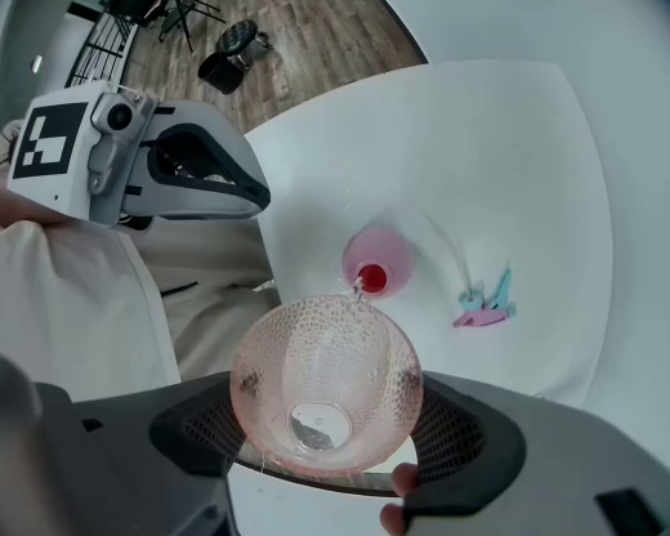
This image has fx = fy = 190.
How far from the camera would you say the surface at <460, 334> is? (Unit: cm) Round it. The camera is 26 centimetres from the surface at <460, 334>.
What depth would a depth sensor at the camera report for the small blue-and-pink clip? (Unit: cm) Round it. Around 23 centimetres.
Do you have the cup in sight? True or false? True.
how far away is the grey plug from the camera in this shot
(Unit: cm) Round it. I don't see the grey plug anywhere in the frame.
